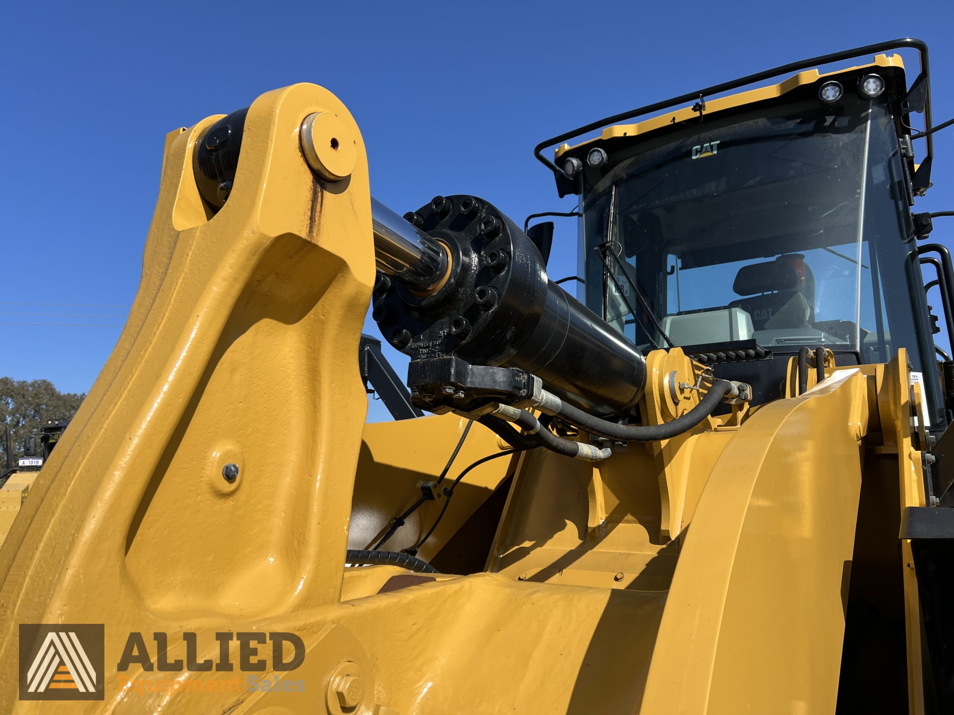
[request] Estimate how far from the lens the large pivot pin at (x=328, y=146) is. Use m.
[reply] about 2.08 m
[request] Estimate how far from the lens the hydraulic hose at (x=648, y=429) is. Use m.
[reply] about 2.87 m
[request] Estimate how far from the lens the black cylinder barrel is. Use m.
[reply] about 2.45 m
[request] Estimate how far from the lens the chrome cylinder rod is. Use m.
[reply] about 2.33 m
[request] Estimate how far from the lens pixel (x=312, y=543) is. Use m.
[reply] about 2.08 m
